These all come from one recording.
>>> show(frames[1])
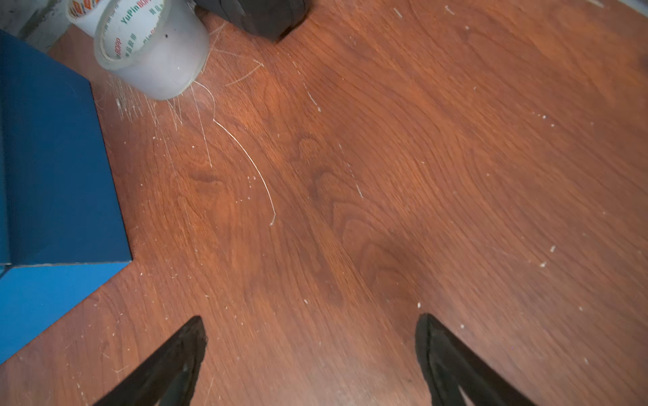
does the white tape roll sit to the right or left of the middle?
left
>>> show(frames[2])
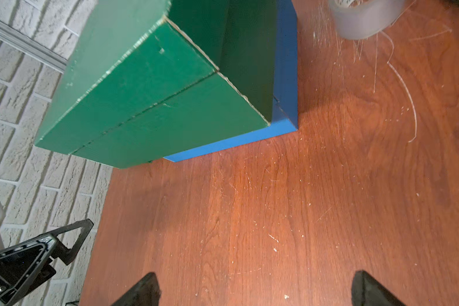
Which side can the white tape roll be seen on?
right
